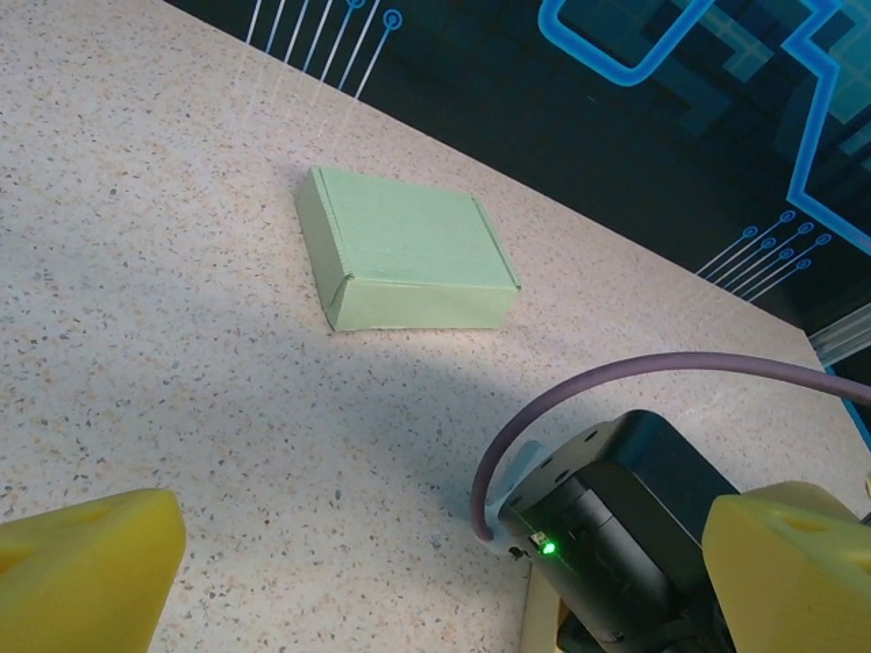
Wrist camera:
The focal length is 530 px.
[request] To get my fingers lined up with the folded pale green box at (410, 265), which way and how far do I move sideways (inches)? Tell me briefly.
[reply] 0.9 inches left, more or less.
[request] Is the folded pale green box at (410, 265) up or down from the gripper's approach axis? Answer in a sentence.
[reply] You'd move down.
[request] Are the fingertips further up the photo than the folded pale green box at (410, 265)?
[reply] No.
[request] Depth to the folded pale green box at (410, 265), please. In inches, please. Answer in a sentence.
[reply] The depth is 14.5 inches.
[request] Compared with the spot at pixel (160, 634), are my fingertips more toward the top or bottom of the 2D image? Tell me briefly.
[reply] The fingertips are nearer the top of the 2D image than the spot at pixel (160, 634).
